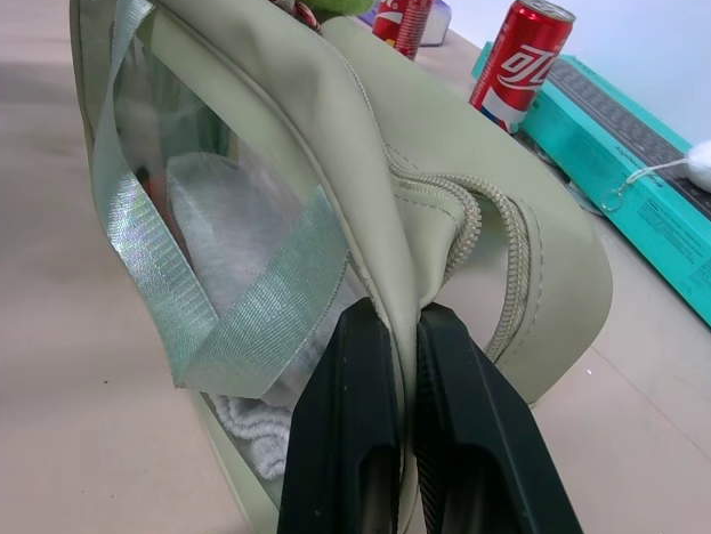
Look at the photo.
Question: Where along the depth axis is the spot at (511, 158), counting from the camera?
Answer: Around 11.9 centimeters.

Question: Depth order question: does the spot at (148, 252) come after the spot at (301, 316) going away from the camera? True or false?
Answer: True.

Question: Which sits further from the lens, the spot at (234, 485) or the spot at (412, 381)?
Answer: The spot at (234, 485).

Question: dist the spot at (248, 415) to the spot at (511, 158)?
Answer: Around 13.3 centimeters.

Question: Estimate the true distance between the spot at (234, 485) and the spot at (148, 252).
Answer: Around 10.3 centimeters.

